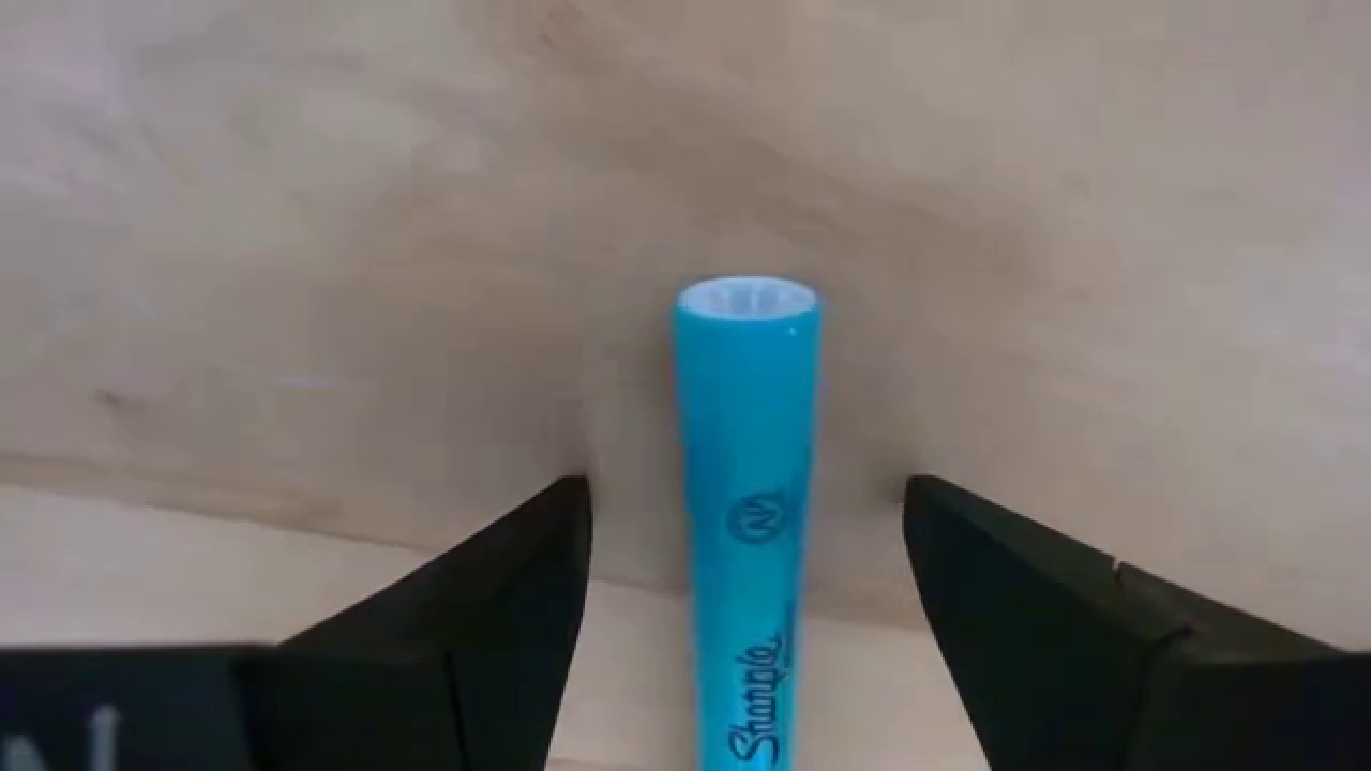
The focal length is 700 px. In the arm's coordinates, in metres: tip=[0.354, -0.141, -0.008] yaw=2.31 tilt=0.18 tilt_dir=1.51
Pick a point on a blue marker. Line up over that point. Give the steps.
Blue marker: at (750, 318)
Spot straight below the gripper: (755, 512)
Gap right in the picture ≈ -0.004 m
Gap up in the picture ≈ 0.036 m
Picture right, in the arm's axes = (cos(yaw), sin(yaw)) = (cos(2.31), sin(2.31)) = (-0.674, 0.739)
Picture up, in the arm's axes = (-sin(yaw), cos(yaw)) = (-0.739, -0.674)
Move = gap right * picture right + gap up * picture up = -0.004 * (-0.674, 0.739) + 0.036 * (-0.739, -0.674) = (-0.024, -0.027) m
Target = tip + move = (0.354, -0.141) + (-0.024, -0.027) = (0.330, -0.168) m
Distance to move = sqrt((-0.024)^2 + (-0.027)^2) = 0.036 m
Lined up to begin with (within 0.02 m)? 0.036 >= 0.02, so no
